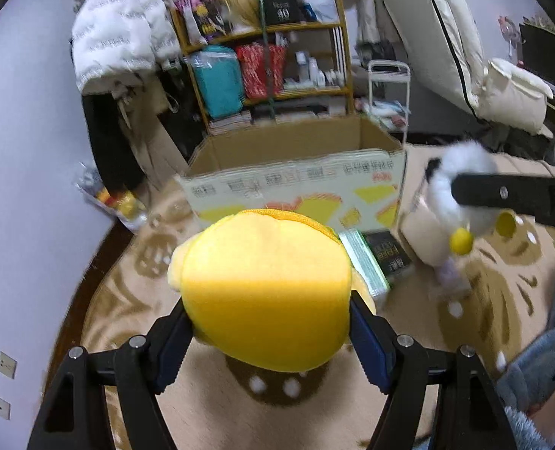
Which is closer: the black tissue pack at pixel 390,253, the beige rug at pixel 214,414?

I'd say the beige rug.

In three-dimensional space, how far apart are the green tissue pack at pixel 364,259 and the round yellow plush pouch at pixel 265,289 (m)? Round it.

Approximately 0.15 m.

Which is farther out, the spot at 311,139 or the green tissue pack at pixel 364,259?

The farther one is the spot at 311,139.

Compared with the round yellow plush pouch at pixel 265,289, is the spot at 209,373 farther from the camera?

yes

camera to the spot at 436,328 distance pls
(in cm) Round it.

That's 19 cm.

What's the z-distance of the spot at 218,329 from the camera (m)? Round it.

Roughly 0.08 m from the viewpoint.

